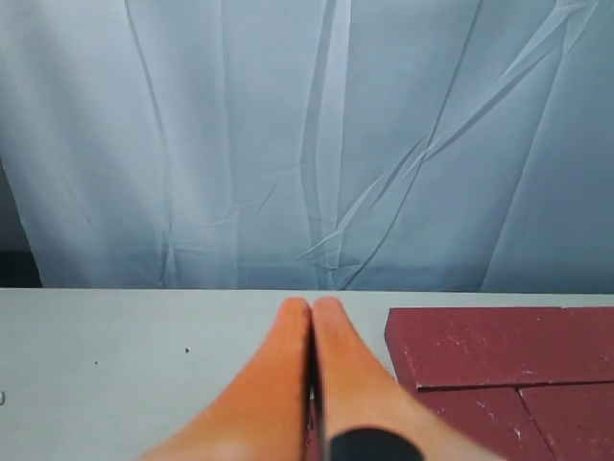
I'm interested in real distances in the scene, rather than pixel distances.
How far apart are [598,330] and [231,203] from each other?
516mm

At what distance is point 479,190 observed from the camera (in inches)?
27.75

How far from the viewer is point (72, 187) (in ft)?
2.17

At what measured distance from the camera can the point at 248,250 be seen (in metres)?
0.73

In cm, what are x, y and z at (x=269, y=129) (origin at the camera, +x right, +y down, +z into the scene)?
(-4.8, -10.7, 62.9)

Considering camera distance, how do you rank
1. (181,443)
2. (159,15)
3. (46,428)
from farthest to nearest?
(159,15) > (46,428) > (181,443)

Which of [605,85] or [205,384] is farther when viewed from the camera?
[605,85]

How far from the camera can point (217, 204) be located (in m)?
0.68

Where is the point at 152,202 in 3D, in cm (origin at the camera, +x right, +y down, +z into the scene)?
(-22.0, -1.0, 67.8)

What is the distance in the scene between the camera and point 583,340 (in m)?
0.60

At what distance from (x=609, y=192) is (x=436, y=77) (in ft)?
1.10

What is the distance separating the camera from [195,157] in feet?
2.11

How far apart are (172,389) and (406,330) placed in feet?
0.93

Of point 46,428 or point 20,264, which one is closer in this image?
point 46,428

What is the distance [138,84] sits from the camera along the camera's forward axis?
588 mm

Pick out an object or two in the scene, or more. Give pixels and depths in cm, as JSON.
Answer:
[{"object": "pale backdrop cloth", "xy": [287, 145], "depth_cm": 64.4}]

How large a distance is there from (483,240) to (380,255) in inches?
6.41

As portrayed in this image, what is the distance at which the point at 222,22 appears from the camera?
55.4cm
